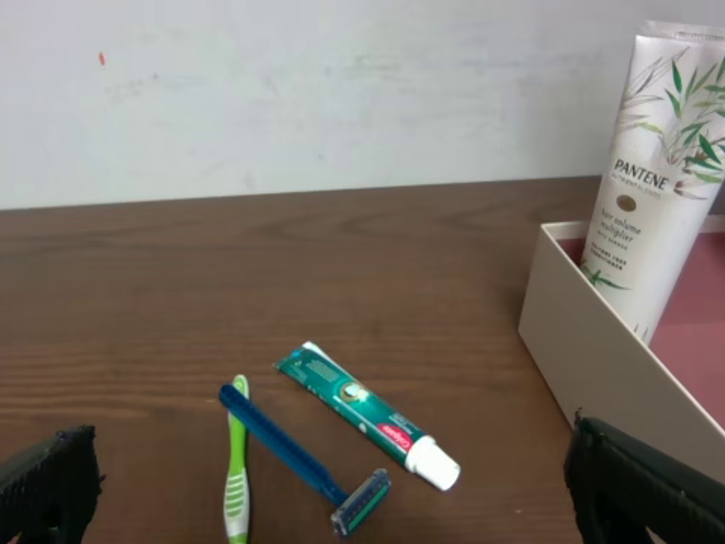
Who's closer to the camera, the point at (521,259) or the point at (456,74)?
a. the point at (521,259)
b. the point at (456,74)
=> a. the point at (521,259)
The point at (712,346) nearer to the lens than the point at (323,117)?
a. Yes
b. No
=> a. Yes
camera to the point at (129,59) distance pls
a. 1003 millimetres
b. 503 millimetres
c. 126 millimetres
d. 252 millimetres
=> b. 503 millimetres
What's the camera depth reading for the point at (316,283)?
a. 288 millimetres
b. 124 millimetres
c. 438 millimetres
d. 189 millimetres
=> c. 438 millimetres
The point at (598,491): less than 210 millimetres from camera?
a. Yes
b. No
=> a. Yes
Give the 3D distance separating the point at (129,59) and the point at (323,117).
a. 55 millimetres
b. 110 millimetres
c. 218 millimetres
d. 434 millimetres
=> c. 218 millimetres
